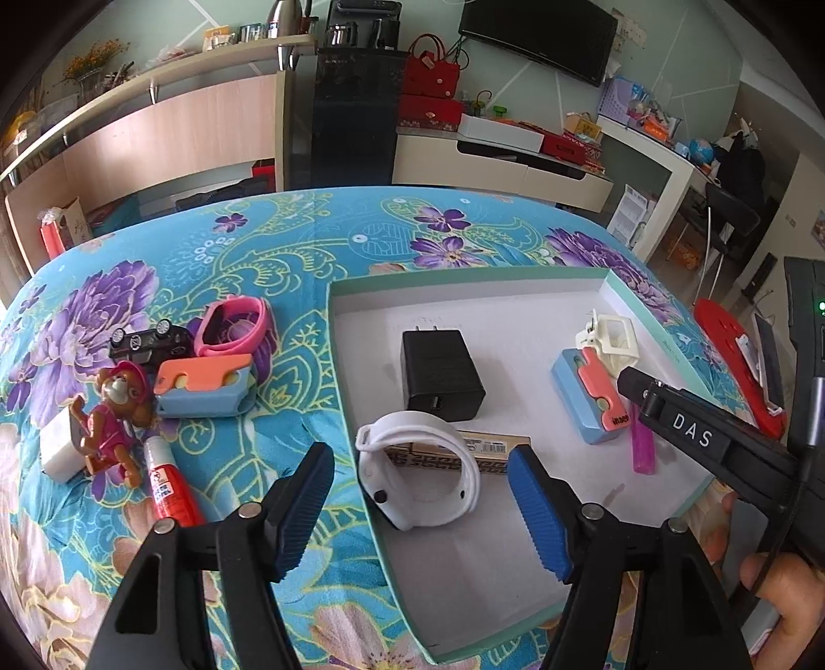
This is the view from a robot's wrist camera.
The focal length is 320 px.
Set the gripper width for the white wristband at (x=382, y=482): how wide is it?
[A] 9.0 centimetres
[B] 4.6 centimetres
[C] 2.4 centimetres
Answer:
B
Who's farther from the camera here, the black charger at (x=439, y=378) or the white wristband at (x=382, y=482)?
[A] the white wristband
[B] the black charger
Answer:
B
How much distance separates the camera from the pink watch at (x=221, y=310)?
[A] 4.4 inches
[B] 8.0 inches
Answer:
B
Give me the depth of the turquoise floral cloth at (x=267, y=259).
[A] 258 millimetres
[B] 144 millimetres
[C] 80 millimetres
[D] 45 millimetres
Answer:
A
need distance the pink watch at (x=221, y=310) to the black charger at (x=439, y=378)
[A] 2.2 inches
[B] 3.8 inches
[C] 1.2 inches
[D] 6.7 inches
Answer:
D
